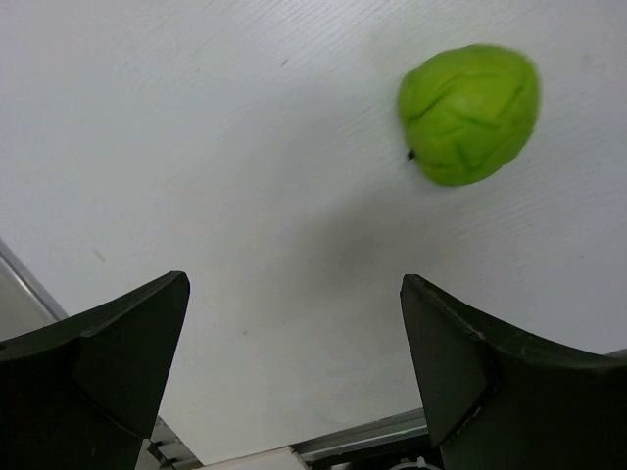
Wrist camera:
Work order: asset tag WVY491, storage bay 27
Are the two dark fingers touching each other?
No, there is a wide gap between them.

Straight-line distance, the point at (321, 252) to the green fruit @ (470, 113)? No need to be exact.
15 cm

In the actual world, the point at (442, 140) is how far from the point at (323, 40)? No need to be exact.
10 cm

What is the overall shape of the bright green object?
Roughly round and lumpy

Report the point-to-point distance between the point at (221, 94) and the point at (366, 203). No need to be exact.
12 cm

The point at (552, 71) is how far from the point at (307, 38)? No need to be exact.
14 cm

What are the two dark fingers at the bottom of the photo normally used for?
Gripping and picking up objects

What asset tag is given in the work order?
The asset tag is WVY491.

